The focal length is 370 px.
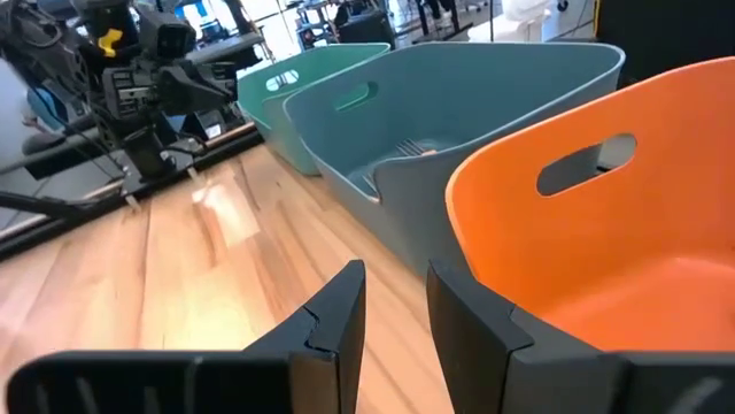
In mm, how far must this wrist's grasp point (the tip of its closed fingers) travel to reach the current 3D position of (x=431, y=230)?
127

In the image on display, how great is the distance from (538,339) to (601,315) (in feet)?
0.64

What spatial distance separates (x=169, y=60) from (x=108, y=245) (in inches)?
10.59

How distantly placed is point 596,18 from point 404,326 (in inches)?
90.28

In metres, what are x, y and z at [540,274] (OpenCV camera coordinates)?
(0.102, 0.038, 0.214)

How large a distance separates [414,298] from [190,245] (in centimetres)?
29.9

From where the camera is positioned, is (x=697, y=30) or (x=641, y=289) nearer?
(x=641, y=289)

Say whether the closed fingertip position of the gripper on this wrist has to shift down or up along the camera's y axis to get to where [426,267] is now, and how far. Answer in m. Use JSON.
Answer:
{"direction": "down", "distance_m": 0.024}

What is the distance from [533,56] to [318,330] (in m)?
0.32

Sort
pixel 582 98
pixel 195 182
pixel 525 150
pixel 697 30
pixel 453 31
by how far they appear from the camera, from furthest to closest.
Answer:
1. pixel 453 31
2. pixel 697 30
3. pixel 195 182
4. pixel 582 98
5. pixel 525 150

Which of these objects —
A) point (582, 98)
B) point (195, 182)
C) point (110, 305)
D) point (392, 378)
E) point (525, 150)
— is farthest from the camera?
point (195, 182)

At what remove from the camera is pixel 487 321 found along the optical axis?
6.9cm

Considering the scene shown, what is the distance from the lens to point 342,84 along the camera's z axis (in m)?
0.42

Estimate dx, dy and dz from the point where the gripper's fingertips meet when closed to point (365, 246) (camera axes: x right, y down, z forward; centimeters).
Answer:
(-0.9, 1.7, 23.5)

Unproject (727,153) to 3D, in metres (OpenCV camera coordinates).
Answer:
(0.191, -0.028, 0.194)

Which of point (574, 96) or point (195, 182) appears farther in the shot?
point (195, 182)

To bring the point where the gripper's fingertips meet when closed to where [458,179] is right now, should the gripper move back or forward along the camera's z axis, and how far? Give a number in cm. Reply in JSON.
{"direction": "forward", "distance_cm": 5.7}

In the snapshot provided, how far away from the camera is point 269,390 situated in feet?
0.12

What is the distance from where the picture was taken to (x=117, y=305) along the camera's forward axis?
384 millimetres

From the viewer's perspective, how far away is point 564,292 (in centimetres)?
22.3

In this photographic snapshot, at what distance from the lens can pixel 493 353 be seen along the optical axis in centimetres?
6.5

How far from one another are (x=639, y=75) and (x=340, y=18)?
332.3 centimetres

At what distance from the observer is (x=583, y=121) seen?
0.614 feet

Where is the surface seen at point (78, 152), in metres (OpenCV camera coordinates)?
(-0.755, -0.147, 0.980)

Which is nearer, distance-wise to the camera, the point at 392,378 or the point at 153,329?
the point at 392,378

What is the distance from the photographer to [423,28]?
436.6cm

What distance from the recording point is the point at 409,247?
261 mm
